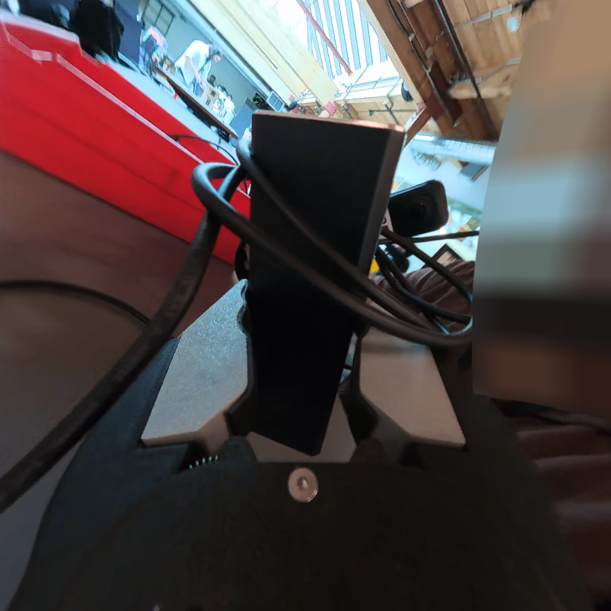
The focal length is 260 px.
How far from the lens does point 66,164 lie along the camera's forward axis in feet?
0.844

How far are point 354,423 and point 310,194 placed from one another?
0.251ft

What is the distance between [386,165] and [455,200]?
5.060 metres

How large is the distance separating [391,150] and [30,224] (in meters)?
0.273

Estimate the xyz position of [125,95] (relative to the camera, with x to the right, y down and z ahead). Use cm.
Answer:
(-26.3, -30.6, 37.3)

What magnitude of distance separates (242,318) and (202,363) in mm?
25

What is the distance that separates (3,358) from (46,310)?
4.1cm

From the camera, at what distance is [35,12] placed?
4.020ft

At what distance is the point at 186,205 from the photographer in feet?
1.034

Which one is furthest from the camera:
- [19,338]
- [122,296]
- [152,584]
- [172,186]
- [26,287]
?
[172,186]

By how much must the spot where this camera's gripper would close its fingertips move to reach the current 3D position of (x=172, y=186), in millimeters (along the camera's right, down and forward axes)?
(-154, -122, 144)

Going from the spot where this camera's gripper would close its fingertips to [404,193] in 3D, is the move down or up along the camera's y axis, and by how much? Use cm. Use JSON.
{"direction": "up", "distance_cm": 8.8}

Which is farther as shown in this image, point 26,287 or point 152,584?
point 26,287

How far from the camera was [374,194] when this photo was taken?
0.278 feet

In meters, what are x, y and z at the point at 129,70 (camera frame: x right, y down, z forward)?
(-1.067, -1.423, 1.553)

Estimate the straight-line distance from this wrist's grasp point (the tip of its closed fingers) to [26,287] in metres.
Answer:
0.179

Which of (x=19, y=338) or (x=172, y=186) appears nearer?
(x=19, y=338)

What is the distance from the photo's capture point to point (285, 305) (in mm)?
109

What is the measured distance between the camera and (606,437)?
0.217 m

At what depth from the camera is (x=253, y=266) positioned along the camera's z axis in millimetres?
108

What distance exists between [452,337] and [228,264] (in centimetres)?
35.8

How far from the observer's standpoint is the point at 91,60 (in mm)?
340

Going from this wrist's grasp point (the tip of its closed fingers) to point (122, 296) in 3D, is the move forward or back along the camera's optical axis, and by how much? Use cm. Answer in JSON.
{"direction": "forward", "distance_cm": 5.8}

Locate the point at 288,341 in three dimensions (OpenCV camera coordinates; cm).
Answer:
(-0.8, 1.6, 11.4)

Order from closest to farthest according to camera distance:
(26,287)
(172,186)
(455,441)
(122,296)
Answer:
1. (455,441)
2. (26,287)
3. (122,296)
4. (172,186)

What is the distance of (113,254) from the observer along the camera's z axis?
0.241m
